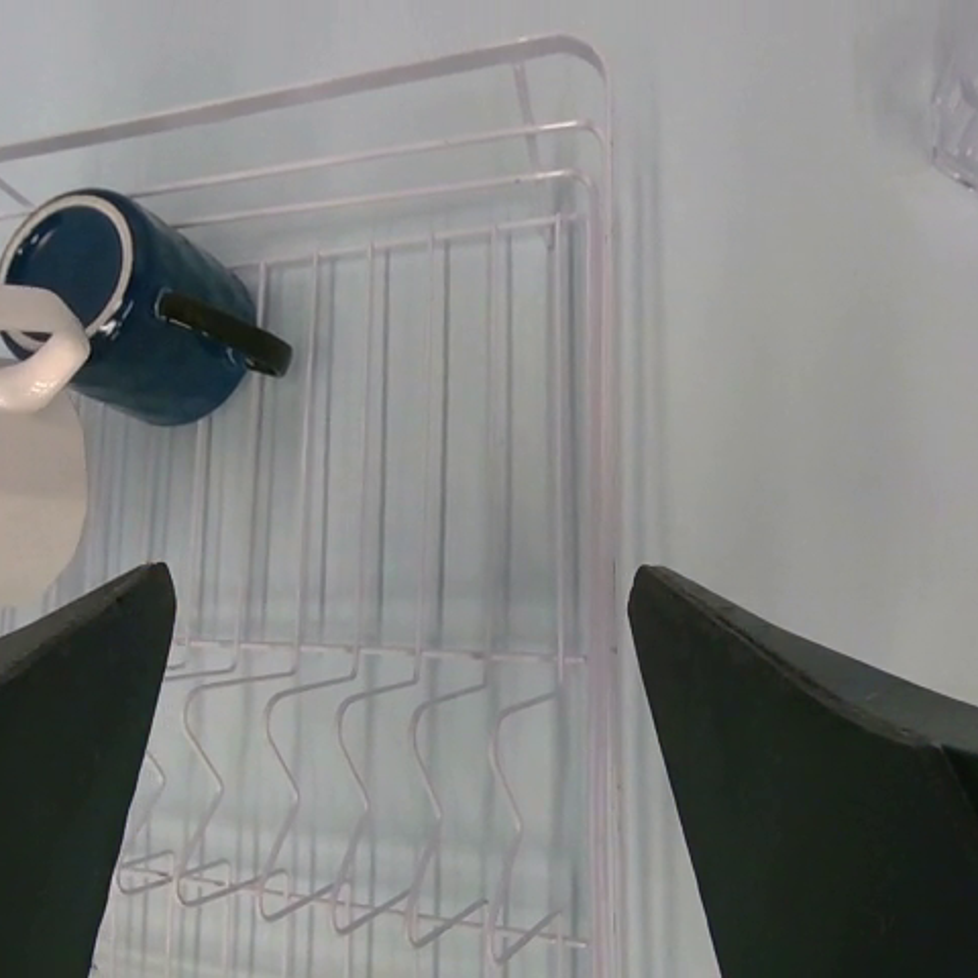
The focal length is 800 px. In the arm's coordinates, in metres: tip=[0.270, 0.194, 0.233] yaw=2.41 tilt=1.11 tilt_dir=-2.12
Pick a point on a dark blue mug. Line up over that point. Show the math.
Dark blue mug: at (168, 316)
Going straight down, the gripper lands at: (576, 618)
Error right in the picture ≈ -0.144 m
Error up in the picture ≈ 0.120 m
Picture right, in the arm's axes = (cos(yaw), sin(yaw)) = (cos(2.41), sin(2.41)) = (-0.744, 0.668)
Picture up, in the arm's axes = (-sin(yaw), cos(yaw)) = (-0.668, -0.744)
Move = error right × picture right + error up × picture up = -0.144 × (-0.744, 0.668) + 0.120 × (-0.668, -0.744) = (0.027, -0.185) m
Target = tip + move = (0.270, 0.194) + (0.027, -0.185) = (0.297, 0.009) m
Distance to move = √(0.027² + (-0.185)²) = 0.187 m
Lined up to begin with (within 0.02 m)? 0.187 ≥ 0.02, so no
